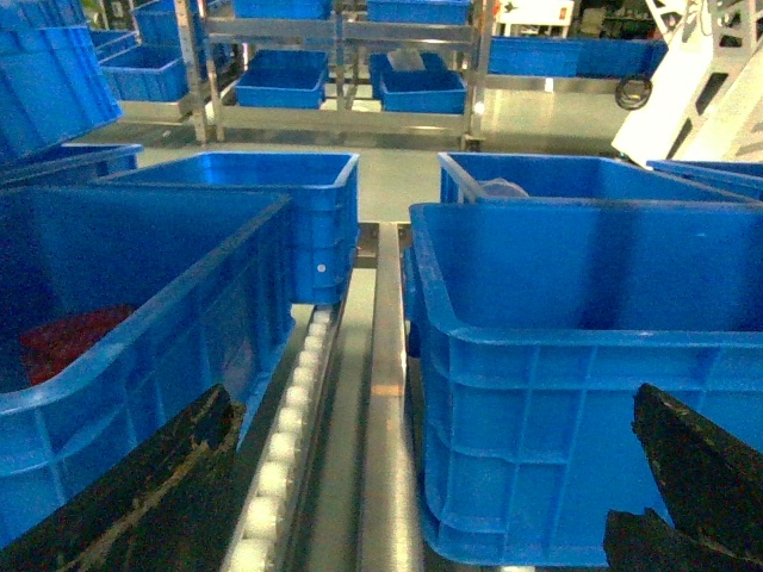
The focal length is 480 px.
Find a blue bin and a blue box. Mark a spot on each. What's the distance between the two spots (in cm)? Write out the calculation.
Blue bin: at (552, 441), depth ≈ 25.8 cm
Blue box: at (56, 95), depth ≈ 77.5 cm
Difference across the image ≈ 75.0 cm
Depth difference = 77.5 - 25.8 = 51.7 cm
Distance = √(difference across the image² + depth difference²) = √(75.0² + 51.7²) = 91.1 cm
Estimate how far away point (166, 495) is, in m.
0.073
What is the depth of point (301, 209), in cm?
60.0
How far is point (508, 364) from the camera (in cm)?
23.8
